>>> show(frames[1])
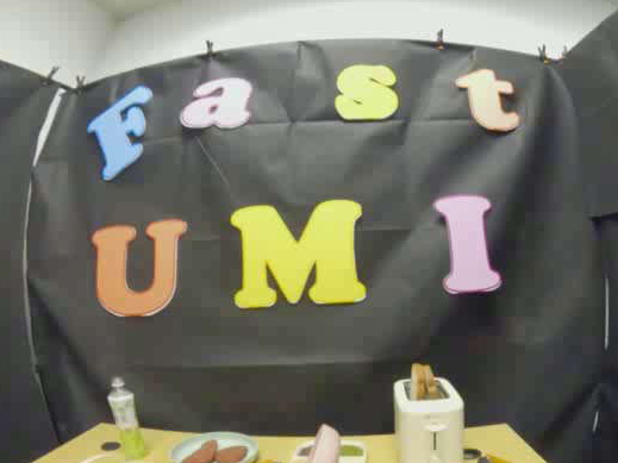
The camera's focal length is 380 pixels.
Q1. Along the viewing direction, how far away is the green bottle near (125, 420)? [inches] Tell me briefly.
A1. 27 inches from the camera.

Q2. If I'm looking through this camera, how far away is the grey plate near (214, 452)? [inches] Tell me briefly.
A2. Approximately 26 inches.

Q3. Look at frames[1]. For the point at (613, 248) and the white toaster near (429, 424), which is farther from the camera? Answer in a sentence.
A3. The point at (613, 248) is more distant.

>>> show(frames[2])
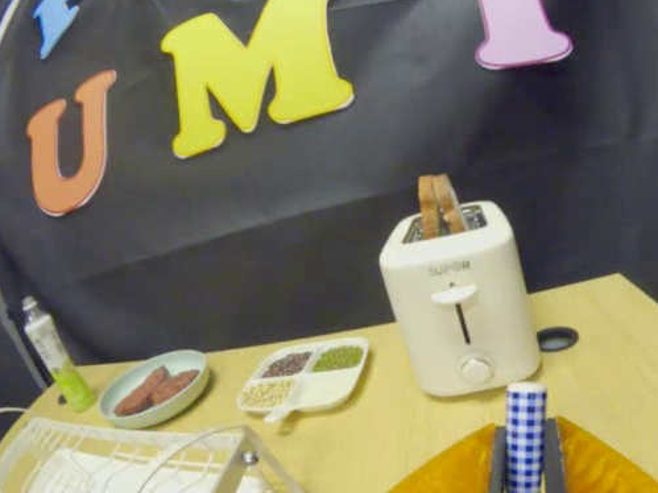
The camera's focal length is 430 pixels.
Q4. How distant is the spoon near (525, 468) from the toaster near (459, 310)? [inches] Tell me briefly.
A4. Estimated: 9 inches.

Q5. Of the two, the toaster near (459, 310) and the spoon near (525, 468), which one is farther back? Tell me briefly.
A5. Looks like the toaster.

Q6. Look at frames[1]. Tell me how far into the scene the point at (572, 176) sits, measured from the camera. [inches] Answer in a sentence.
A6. I'd estimate 38 inches.

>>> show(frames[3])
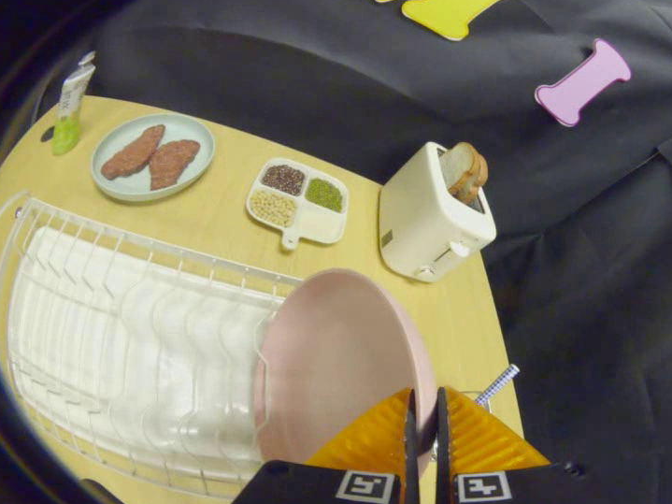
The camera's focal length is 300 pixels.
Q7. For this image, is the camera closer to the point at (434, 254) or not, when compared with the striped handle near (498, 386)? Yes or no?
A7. no

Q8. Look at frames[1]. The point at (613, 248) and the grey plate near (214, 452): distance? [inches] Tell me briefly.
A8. Around 47 inches.

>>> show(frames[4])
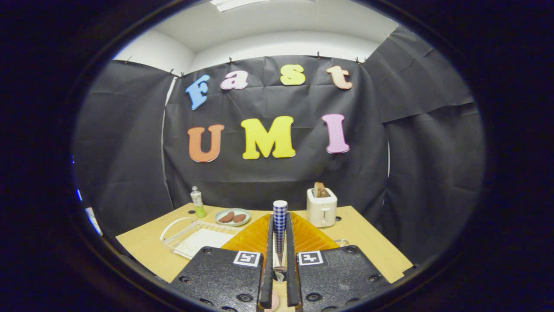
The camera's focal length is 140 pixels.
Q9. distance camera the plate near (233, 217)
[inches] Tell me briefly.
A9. Roughly 26 inches.

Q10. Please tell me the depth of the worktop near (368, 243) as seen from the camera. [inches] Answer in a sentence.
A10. The camera is 13 inches from the worktop near (368, 243).

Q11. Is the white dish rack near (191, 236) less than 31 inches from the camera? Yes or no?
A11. yes

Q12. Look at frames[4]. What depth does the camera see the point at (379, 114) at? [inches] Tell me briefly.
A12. Approximately 32 inches.

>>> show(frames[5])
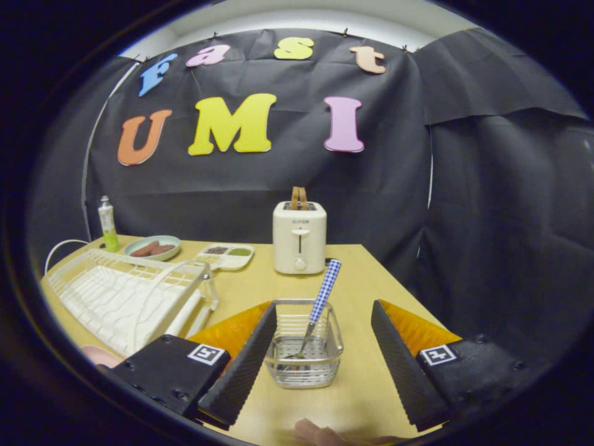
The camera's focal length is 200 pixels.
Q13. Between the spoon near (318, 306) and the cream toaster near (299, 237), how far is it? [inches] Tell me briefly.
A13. Somewhere around 10 inches.

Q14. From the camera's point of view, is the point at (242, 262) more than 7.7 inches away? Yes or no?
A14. yes

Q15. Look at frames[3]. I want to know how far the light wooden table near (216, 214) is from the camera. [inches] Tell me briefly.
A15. Roughly 16 inches from the viewpoint.

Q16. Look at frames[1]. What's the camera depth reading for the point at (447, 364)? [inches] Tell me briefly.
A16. Roughly 35 inches.

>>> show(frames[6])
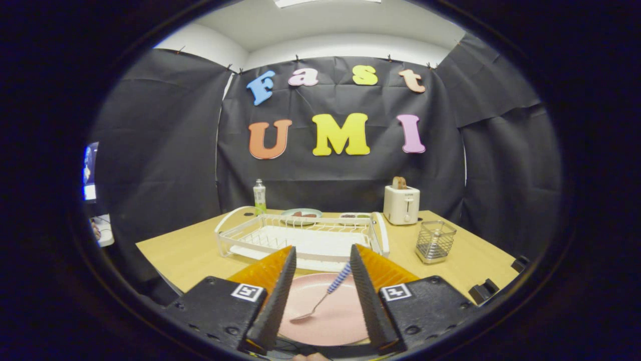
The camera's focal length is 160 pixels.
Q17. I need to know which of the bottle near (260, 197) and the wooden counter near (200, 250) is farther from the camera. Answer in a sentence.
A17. It would be the bottle.

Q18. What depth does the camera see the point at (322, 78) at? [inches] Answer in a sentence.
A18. That's 36 inches.

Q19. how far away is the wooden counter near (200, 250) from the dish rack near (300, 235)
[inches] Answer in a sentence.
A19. My estimate is 13 inches.

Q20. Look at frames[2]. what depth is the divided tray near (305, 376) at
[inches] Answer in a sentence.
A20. The divided tray near (305, 376) sits about 19 inches away.

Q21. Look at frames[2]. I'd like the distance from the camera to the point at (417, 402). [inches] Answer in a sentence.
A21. That's 15 inches.

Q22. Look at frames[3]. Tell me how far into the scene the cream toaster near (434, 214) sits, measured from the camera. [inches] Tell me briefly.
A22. Looks like 15 inches.

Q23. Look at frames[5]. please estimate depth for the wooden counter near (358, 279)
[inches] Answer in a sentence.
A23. It's roughly 16 inches from the lens.

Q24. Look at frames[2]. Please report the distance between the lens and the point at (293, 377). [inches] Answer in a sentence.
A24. I'd estimate 20 inches.

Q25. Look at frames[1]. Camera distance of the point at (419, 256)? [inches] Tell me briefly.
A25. 38 inches from the camera.

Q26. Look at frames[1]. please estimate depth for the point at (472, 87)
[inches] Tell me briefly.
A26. 43 inches, roughly.

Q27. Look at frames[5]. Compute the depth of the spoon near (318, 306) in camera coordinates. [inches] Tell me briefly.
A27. Looks like 7 inches.

